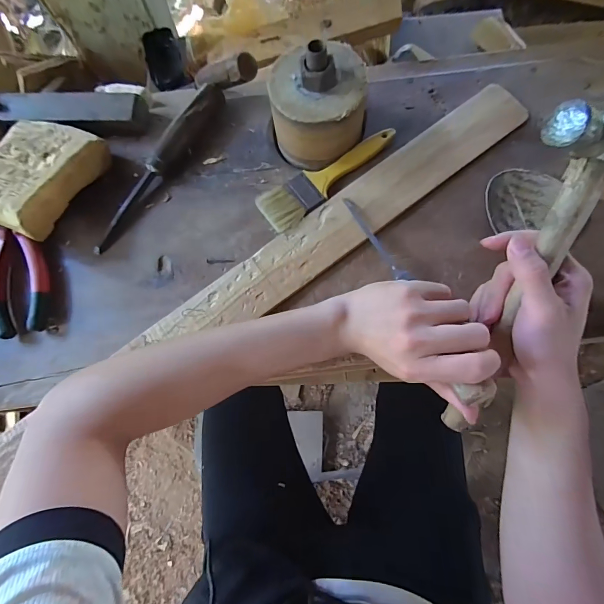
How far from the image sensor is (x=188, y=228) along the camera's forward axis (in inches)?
15.59

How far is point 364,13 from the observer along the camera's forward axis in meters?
0.490

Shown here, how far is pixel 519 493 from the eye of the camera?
0.333 meters

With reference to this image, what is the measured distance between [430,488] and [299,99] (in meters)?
0.571

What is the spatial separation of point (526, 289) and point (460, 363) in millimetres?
86

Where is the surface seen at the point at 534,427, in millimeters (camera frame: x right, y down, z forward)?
(206, 112, 310)

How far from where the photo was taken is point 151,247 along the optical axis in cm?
39.7

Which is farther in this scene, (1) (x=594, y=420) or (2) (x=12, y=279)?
(1) (x=594, y=420)

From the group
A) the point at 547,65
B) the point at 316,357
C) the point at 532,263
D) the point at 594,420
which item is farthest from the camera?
the point at 594,420

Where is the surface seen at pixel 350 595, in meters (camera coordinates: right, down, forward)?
(0.059, 0.358, 0.425)

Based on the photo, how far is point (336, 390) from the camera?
1087 millimetres

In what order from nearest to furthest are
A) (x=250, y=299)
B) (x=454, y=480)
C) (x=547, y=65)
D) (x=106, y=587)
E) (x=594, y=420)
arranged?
(x=106, y=587)
(x=250, y=299)
(x=547, y=65)
(x=454, y=480)
(x=594, y=420)

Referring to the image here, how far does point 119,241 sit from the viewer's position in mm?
400

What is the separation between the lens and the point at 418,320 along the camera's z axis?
0.265 metres

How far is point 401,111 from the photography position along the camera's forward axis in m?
0.417

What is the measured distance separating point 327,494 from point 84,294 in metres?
0.902

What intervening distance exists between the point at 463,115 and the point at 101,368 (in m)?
0.463

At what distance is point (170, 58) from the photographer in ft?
1.841

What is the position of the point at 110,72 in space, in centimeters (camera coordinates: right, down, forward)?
(-36.9, -44.2, 66.4)

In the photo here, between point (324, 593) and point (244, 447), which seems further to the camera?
point (244, 447)

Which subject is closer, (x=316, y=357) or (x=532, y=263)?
(x=532, y=263)

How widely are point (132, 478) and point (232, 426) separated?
0.710 meters

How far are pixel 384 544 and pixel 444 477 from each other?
139 millimetres
